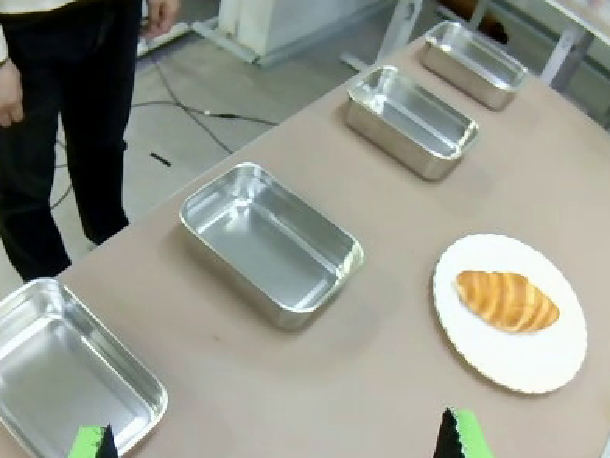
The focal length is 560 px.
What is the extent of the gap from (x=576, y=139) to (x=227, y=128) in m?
1.372

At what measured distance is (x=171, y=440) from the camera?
484 millimetres

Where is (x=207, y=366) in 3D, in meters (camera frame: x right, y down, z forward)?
(-0.095, 0.136, 0.539)

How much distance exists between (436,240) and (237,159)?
0.278 m

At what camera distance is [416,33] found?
2.795m

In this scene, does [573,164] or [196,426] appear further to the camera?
[573,164]

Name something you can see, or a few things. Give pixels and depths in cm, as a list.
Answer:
- bread (504, 299): 63.8 cm

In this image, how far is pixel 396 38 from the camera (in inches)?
61.00

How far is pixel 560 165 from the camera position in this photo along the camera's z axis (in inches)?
35.67

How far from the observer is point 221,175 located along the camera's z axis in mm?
631

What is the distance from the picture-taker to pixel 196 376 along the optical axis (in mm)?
530

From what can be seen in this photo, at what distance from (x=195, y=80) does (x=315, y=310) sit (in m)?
1.841

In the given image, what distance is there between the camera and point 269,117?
215.9 centimetres

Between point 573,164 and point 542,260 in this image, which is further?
point 573,164

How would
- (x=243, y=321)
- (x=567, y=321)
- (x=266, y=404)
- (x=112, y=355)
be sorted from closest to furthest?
1. (x=112, y=355)
2. (x=266, y=404)
3. (x=243, y=321)
4. (x=567, y=321)

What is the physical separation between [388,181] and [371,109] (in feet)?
0.338

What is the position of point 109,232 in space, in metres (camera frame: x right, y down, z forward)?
(-0.544, 0.006, 1.514)

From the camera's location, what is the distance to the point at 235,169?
2.107 feet
